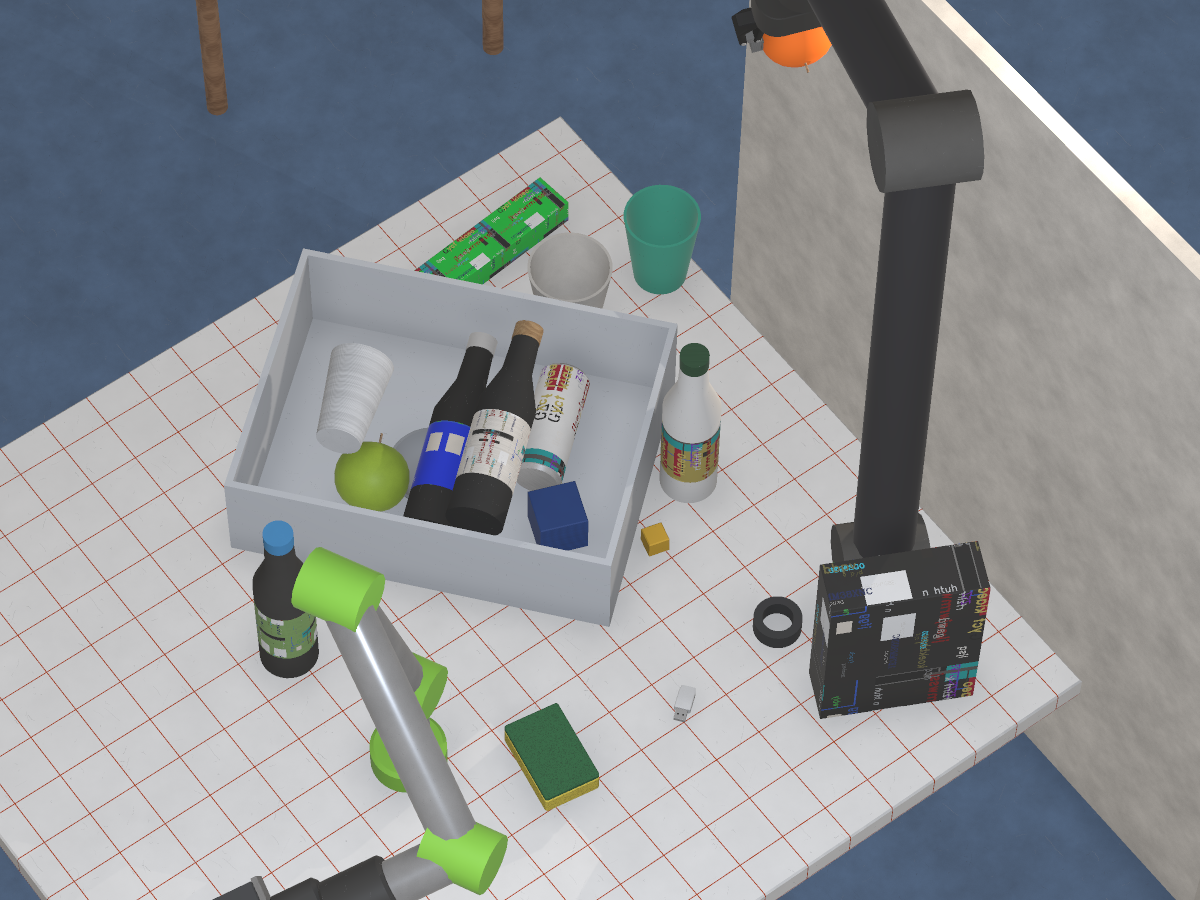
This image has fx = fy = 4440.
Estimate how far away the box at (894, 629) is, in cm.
441.5
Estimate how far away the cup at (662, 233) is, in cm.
481.0
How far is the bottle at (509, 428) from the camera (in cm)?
451.7
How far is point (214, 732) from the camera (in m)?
4.453
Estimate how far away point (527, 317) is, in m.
4.623
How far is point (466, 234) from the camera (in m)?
4.742
